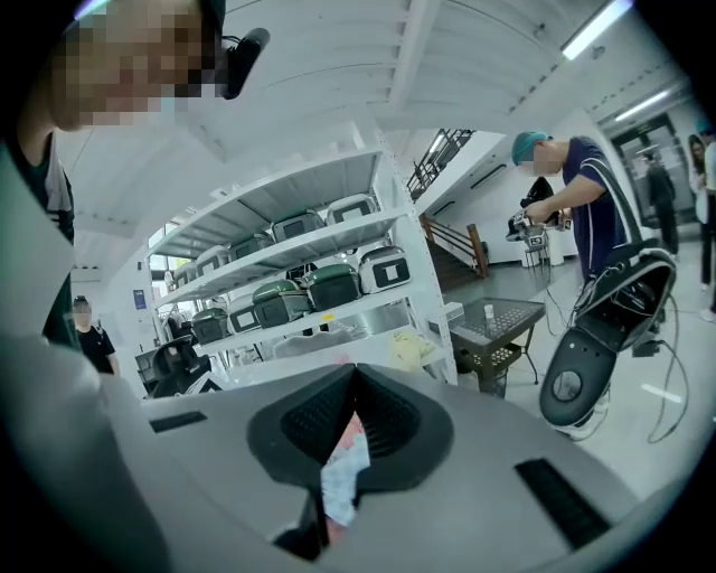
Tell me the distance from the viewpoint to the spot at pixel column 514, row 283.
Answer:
2.56 m
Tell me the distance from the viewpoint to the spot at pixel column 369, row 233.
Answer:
1.19 m
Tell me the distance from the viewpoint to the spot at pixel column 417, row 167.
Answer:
4.85 m
